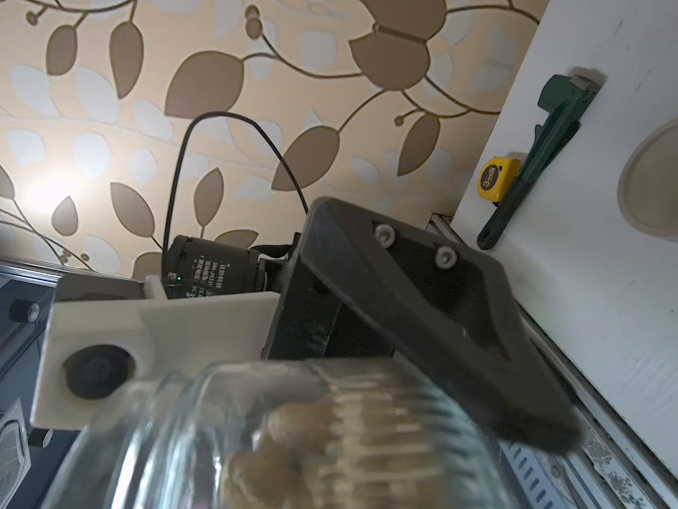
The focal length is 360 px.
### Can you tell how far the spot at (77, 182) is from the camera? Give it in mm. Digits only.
648

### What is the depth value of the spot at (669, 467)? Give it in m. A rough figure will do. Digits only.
0.31

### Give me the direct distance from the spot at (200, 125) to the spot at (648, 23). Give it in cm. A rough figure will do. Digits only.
59

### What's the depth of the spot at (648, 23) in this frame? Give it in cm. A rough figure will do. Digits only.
39

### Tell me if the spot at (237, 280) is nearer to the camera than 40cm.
Yes.

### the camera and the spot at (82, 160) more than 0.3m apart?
Yes.

